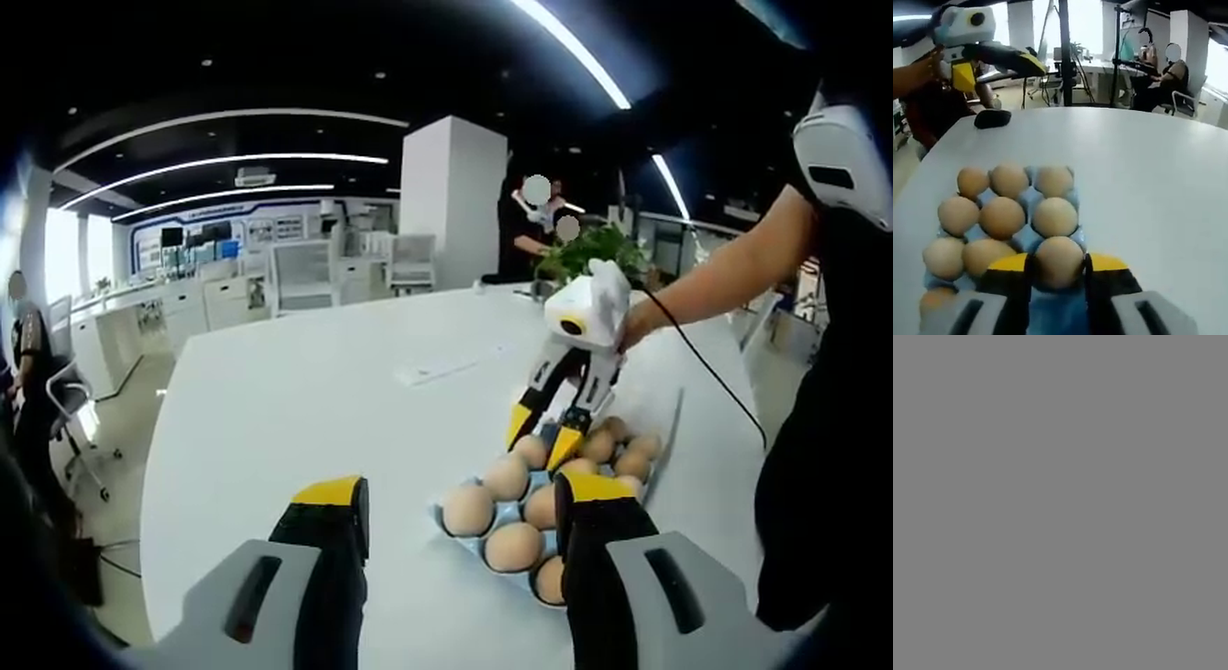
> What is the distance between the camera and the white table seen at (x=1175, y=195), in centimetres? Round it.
It's roughly 20 cm from the lens.
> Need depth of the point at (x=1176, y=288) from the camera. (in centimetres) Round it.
11 cm.
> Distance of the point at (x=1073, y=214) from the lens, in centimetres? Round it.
Estimated at 13 cm.
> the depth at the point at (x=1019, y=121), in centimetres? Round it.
Its depth is about 39 cm.
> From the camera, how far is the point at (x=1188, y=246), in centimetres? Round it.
14 cm or so.
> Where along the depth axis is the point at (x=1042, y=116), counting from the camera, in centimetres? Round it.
It's roughly 41 cm from the lens.
